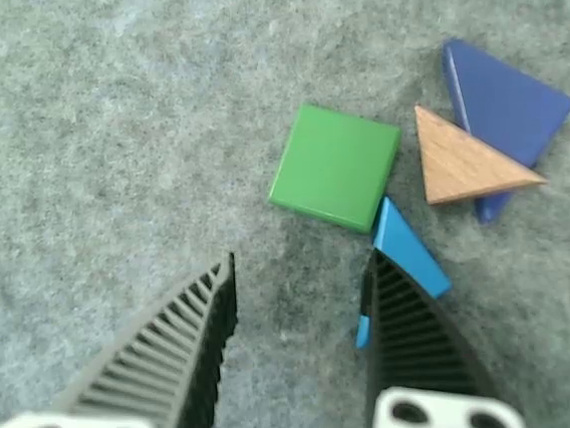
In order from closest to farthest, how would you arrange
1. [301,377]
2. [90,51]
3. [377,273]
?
[377,273] < [301,377] < [90,51]

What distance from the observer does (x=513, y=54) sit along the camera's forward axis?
150 mm

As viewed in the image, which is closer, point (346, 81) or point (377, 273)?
point (377, 273)

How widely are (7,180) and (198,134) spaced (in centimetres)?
6.6

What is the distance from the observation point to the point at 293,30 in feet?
0.508

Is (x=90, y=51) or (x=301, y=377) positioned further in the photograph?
(x=90, y=51)

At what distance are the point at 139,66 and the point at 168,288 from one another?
76 millimetres

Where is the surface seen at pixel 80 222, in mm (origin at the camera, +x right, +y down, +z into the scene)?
(-66, 3, 147)

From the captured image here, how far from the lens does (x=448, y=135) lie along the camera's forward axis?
0.131 m

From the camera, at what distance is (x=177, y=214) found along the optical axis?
14.5 cm

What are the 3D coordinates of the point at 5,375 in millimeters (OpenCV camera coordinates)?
(-85, 49, 138)

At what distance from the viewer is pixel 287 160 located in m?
0.138

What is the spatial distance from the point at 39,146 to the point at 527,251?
0.523ft

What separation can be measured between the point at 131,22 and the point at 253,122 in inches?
2.26

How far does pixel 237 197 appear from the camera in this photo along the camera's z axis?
145mm

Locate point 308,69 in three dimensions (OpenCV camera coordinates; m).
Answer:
(0.008, -0.048, 0.152)

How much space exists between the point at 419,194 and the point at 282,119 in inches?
1.96

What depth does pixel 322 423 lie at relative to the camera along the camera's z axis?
0.132m

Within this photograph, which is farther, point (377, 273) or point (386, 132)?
point (386, 132)

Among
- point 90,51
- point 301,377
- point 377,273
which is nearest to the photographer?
point 377,273

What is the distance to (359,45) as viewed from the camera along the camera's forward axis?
0.153m

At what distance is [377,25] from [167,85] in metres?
0.074

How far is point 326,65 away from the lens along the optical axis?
5.98 inches
